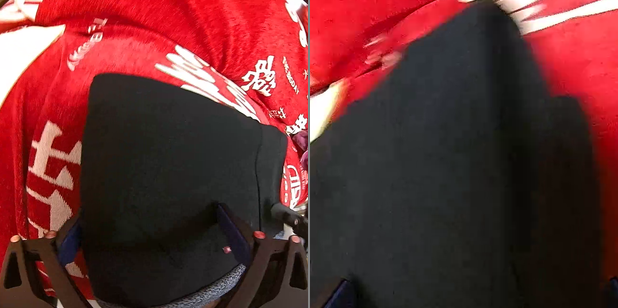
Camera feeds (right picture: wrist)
<question>what's the real distance the pants at 427,195 to the point at 601,195
Tell me briefly.</question>
<answer>Straight line: 8 cm.</answer>
<question>Which is closer to where the photo was taken from, the point at 379,45 or the point at 407,171? Tell me briefly.</question>
<answer>That's the point at 407,171.</answer>
<question>How far from the camera would you say the pants at 427,195 is? Tell me briefly.</question>
<answer>13 cm or so.</answer>
<question>how far away is the point at 548,87 from the camera in this shot
Tell me briefly.</question>
<answer>About 16 cm from the camera.</answer>
<question>Determine the distance from the point at 412,178 to the point at 379,45. Tell me briefly.</question>
<answer>About 42 cm, straight-line.</answer>
<question>depth from camera for the point at 401,216
Tell me briefly.</question>
<answer>Roughly 13 cm.</answer>
<question>What's the z-distance of the point at 327,300 from the camera? Tell me briefly.</question>
<answer>It's roughly 9 cm from the lens.</answer>
<question>Which is the far one, the point at 412,178 or the point at 601,195? Tell me briefly.</question>
<answer>The farther one is the point at 412,178.</answer>
